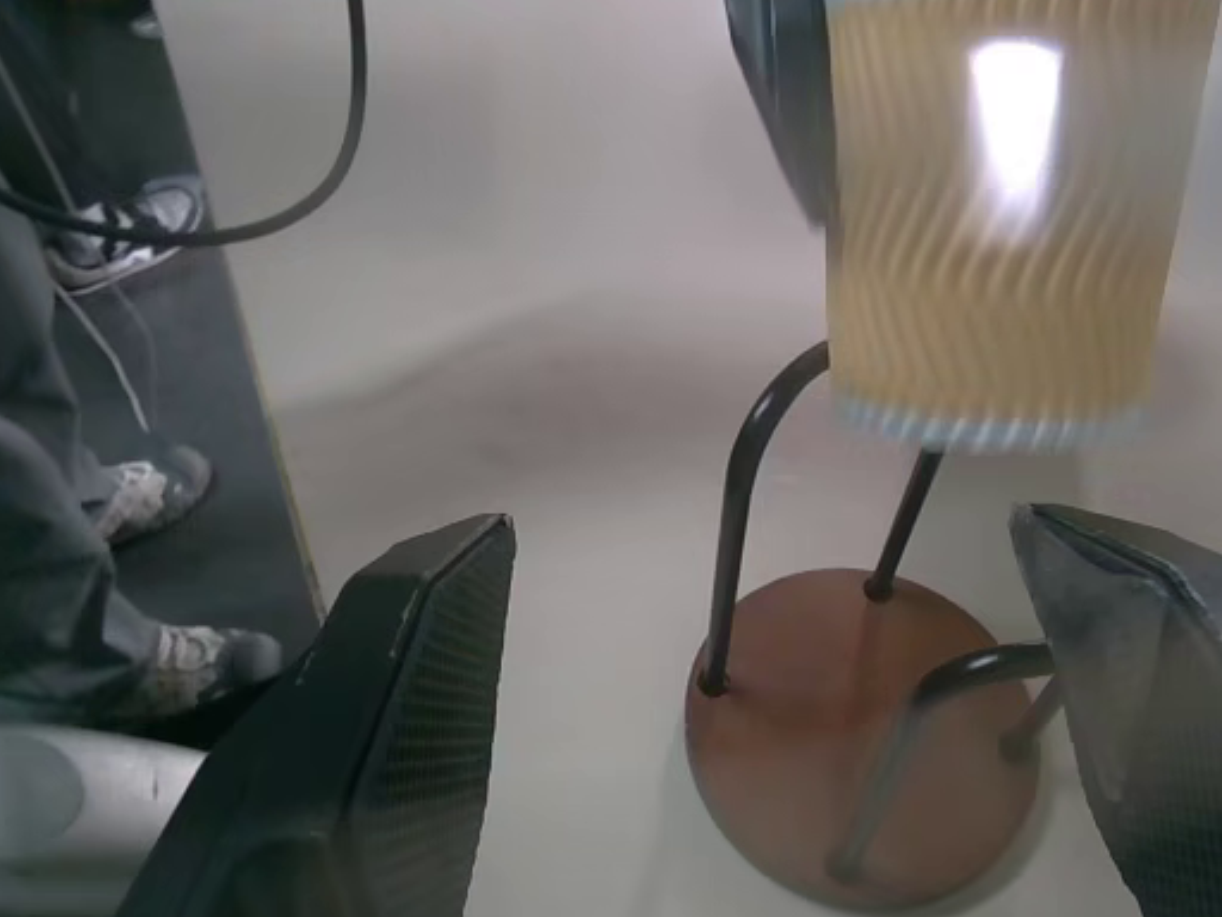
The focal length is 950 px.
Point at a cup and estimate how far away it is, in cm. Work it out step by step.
Pixel: (1022, 27)
Edges: (838, 167), (1187, 167)
Span in pixels = 1187 − 838 = 349 px
Physical span ≈ 5.1 cm
Depth = focal length × physical span / span in pixels = 950 × 5.1 / 349 = 13.9 cm
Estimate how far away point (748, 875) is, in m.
0.258
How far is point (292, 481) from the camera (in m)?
0.343
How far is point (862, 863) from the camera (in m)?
0.257
